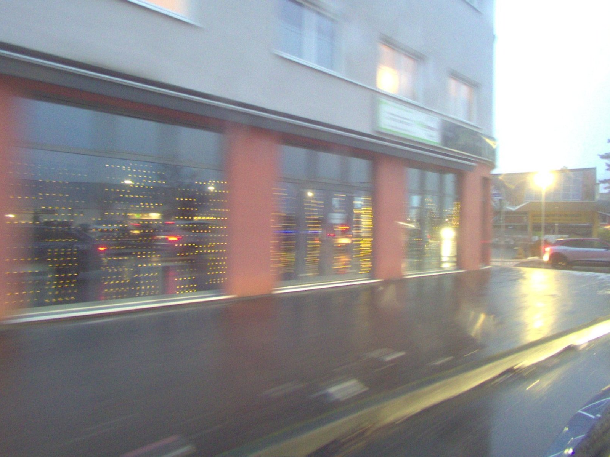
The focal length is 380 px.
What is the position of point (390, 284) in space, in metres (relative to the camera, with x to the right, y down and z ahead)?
(2.02, 1.27, 9.13)

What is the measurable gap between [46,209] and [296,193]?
430 cm

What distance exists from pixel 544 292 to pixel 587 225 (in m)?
42.8

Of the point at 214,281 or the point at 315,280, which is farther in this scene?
the point at 315,280

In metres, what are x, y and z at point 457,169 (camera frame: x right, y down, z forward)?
(4.51, -1.68, 11.44)

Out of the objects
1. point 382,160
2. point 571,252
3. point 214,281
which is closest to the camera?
point 214,281

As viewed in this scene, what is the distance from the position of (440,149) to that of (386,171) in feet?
6.69

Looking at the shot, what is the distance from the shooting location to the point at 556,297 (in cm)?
759

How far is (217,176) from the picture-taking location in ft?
22.2

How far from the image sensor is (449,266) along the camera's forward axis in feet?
37.2

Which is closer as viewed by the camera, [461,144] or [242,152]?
[242,152]

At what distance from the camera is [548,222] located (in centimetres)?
4318

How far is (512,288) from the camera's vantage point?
8.39m

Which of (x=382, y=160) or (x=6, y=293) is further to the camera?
(x=382, y=160)

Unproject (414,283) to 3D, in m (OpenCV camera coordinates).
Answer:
(2.48, 1.20, 8.73)

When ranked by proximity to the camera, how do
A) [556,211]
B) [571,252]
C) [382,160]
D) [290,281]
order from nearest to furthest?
[290,281], [382,160], [571,252], [556,211]

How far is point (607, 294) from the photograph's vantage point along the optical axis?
313 inches

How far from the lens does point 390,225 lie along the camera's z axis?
9.26 m

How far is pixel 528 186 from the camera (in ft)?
176

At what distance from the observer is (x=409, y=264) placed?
11.7 m

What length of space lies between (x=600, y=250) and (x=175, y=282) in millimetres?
19323

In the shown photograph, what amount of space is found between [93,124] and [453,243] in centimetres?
1033

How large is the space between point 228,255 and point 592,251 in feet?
60.7
